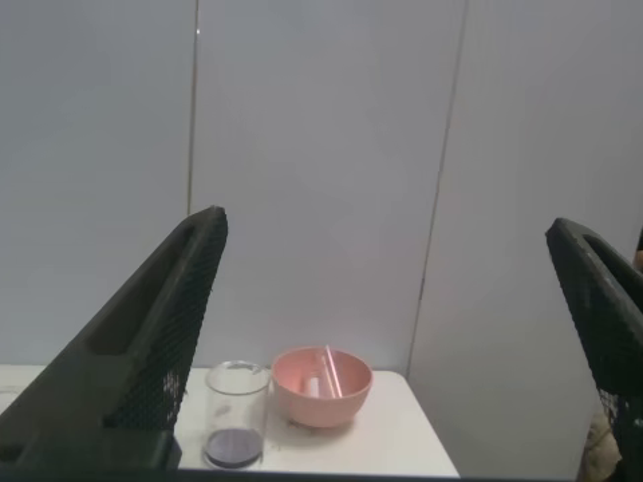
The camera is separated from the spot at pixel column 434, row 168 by 72 cm.
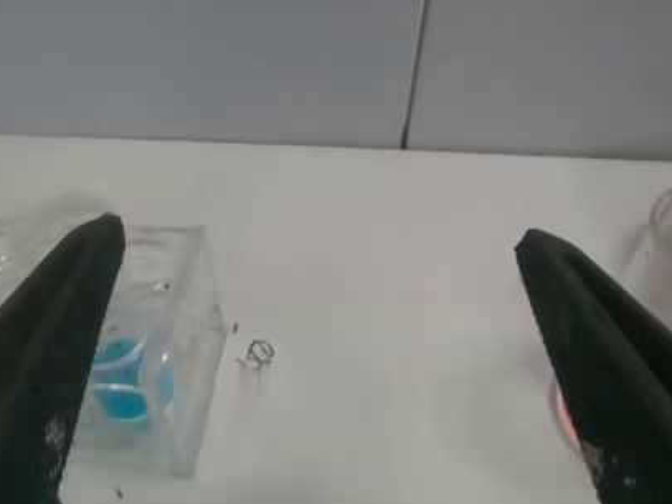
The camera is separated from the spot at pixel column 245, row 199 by 36 cm.
